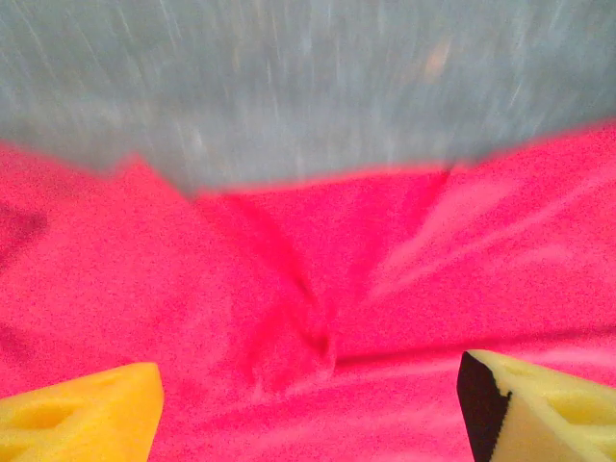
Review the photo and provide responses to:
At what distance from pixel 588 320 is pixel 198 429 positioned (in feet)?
0.892

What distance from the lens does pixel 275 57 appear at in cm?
21.7

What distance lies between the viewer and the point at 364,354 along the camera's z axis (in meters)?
0.233

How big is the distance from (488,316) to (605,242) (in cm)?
11.0

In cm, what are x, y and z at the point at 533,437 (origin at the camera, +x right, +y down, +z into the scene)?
(3.9, 3.5, 6.4)

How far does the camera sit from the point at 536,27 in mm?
250

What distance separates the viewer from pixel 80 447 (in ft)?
0.205

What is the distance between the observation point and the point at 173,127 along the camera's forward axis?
20.7 cm

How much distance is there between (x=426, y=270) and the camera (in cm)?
23.9

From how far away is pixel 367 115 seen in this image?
0.229m

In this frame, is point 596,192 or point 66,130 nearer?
point 66,130

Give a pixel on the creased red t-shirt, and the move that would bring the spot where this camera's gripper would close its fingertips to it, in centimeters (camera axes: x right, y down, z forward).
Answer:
[289, 290], offset (-0.9, -0.2, 12.0)

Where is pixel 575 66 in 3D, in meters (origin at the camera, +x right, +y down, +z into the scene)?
(0.187, -0.114, 0.258)

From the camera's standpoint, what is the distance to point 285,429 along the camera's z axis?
228 millimetres

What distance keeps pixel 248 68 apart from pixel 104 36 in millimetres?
77

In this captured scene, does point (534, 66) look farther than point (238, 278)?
Yes

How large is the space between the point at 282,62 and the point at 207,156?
0.229 feet

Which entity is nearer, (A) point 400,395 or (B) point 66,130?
(B) point 66,130
